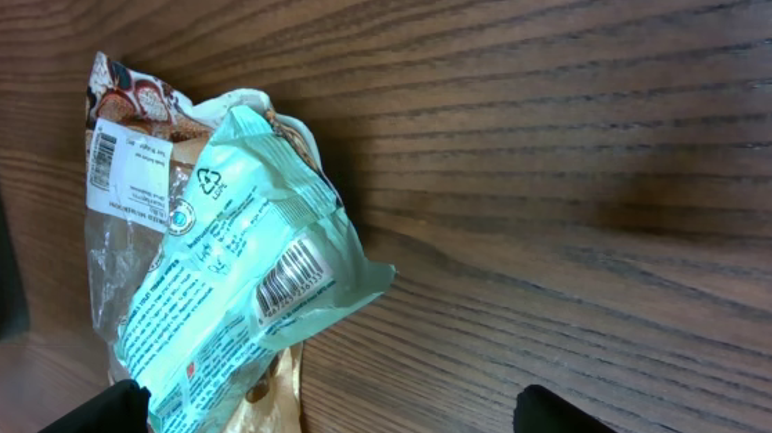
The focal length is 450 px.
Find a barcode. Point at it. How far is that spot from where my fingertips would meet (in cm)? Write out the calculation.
Where the fingertips would meet: pixel (342, 405), depth ≈ 9.5 cm
Barcode: pixel (296, 273), depth ≈ 13.8 cm
Ahead = object depth − fingertip depth = 13.8 − 9.5 = 4.3 cm
Right of the fingertips ≈ -1.4 cm
Down from the fingertips ≈ -2.5 cm
Distance = √(ahead² + right² + down²) = √(4.3² + (-1.4)² + (-2.5)²) = 5.2 cm
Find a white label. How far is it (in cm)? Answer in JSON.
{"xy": [127, 176], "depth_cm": 18.4}
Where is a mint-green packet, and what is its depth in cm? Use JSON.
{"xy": [262, 271], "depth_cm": 14.7}
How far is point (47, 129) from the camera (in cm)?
27.7
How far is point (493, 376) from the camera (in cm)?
15.2
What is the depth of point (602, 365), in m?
0.132
